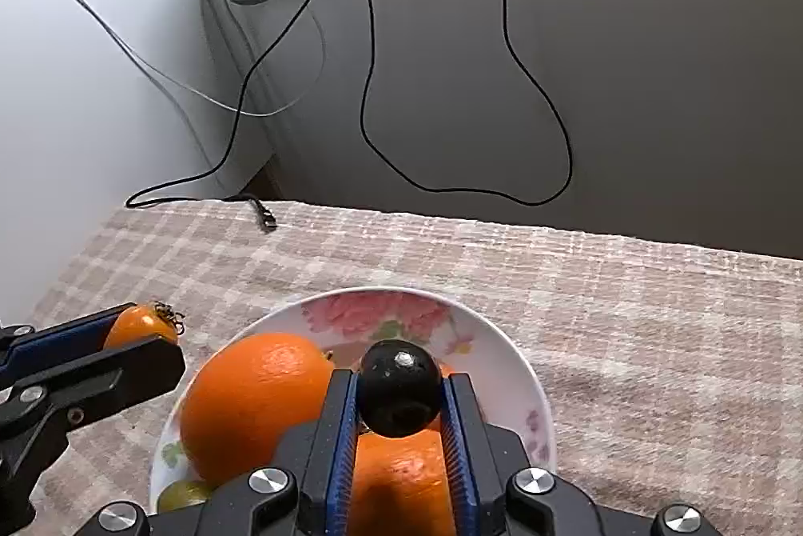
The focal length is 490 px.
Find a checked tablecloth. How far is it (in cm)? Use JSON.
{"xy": [751, 398], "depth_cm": 17.8}
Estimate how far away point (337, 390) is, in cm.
11.1
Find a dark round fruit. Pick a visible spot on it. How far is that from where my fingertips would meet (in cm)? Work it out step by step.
Where the fingertips would meet: pixel (397, 398), depth ≈ 12.9 cm
Dark round fruit: pixel (399, 387), depth ≈ 10.9 cm
Forward = object depth - fingertip depth = 10.9 - 12.9 = -2.0 cm
Right of the fingertips ≈ 0.0 cm
Down from the fingertips ≈ -0.8 cm
Distance = sqrt(forward^2 + right^2 + down^2) = sqrt((-2.0)^2 + 0.0^2 + (-0.8)^2) = 2.2 cm
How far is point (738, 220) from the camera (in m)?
0.487
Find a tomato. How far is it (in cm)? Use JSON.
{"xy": [141, 327], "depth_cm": 13.6}
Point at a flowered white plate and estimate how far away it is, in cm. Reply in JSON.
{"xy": [519, 390], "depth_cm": 18.8}
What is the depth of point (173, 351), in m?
0.133
